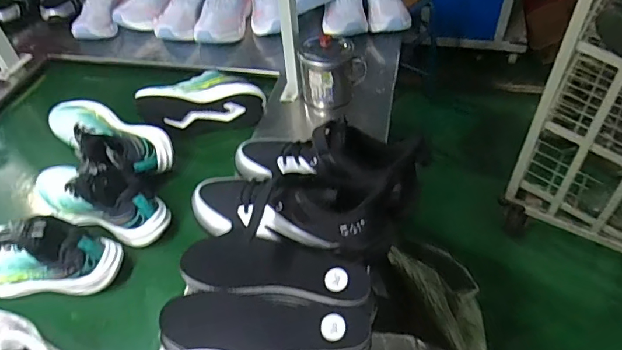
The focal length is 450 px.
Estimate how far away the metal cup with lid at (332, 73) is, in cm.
85.3
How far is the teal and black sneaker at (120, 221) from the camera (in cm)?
69.0
